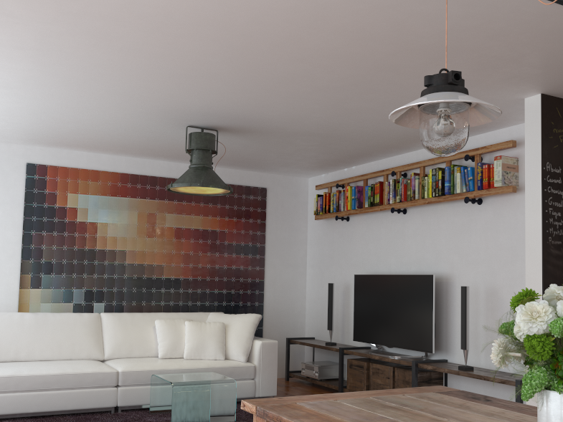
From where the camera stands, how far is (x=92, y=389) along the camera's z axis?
5.26 metres

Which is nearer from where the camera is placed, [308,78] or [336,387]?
[308,78]

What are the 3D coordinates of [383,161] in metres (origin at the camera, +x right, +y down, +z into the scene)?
(1.09, -0.53, 6.80)

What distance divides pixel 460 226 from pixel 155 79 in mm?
3008

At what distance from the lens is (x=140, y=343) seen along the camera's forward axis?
6039 mm

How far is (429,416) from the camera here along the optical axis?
82.0 inches

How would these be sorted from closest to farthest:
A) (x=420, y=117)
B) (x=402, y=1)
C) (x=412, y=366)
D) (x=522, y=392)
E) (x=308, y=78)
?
(x=522, y=392) < (x=420, y=117) < (x=402, y=1) < (x=308, y=78) < (x=412, y=366)

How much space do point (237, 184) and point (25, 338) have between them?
3065 mm

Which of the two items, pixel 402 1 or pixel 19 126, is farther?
pixel 19 126

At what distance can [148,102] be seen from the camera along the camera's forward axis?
4.86 metres

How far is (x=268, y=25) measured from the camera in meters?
3.37

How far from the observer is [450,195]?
18.5 ft

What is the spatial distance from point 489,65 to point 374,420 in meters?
2.62

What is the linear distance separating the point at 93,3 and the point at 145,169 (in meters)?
4.06

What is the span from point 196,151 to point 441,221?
235 cm

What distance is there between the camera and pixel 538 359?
166 cm

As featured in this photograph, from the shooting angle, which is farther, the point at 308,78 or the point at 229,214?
the point at 229,214

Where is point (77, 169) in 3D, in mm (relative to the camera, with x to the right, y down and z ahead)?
(-2163, -440, 6766)

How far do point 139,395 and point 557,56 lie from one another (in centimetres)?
413

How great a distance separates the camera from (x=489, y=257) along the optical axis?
539cm

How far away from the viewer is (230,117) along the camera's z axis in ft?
17.3

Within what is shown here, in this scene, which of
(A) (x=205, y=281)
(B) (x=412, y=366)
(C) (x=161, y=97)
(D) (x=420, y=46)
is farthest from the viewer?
(A) (x=205, y=281)

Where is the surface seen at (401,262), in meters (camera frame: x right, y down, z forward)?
(1.21, 0.52, 6.40)
